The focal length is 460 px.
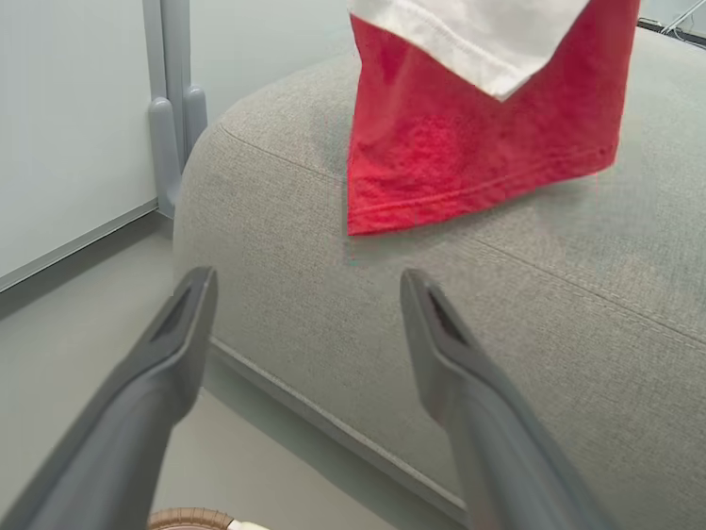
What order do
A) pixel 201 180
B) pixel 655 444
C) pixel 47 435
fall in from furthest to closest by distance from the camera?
pixel 47 435 > pixel 201 180 > pixel 655 444

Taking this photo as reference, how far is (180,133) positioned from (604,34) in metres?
0.58

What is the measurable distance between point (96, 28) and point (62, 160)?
16.3 cm

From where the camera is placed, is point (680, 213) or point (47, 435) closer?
point (680, 213)

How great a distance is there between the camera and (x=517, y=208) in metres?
0.32

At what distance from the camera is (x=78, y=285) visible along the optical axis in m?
0.62

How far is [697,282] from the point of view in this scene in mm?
296

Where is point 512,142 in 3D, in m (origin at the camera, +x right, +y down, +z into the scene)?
(0.102, -0.079, 0.307)

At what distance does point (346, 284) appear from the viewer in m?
0.34

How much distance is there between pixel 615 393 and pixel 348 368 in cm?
18.1

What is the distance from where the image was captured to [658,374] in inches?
11.24

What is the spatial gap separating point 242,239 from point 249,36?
51.0cm

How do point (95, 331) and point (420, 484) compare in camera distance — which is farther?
point (95, 331)

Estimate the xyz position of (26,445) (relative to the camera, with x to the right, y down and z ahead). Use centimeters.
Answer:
(-34.2, 19.2, 43.9)

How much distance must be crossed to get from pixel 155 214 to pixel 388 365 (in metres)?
0.59

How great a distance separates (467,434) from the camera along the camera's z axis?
78 millimetres

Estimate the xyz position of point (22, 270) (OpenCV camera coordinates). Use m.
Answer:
(-0.422, 0.007, 0.534)

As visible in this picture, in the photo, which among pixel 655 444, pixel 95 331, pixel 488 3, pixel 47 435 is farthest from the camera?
pixel 95 331

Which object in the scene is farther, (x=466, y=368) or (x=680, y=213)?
(x=680, y=213)

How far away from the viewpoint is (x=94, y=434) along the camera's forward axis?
0.199 ft

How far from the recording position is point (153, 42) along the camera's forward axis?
573 mm

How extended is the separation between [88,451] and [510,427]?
2.43 inches

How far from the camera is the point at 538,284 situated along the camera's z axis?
304 mm
